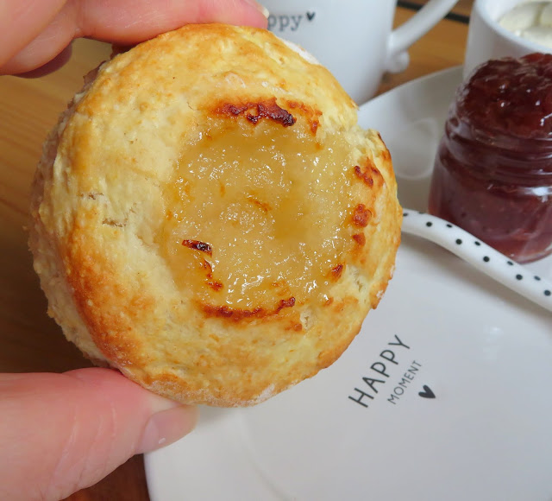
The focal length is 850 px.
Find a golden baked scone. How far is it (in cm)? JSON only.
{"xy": [214, 216], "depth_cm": 15.1}
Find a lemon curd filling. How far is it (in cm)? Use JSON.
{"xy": [258, 215], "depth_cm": 15.4}
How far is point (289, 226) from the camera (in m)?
0.156
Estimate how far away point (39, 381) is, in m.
0.149
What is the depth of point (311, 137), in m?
0.157
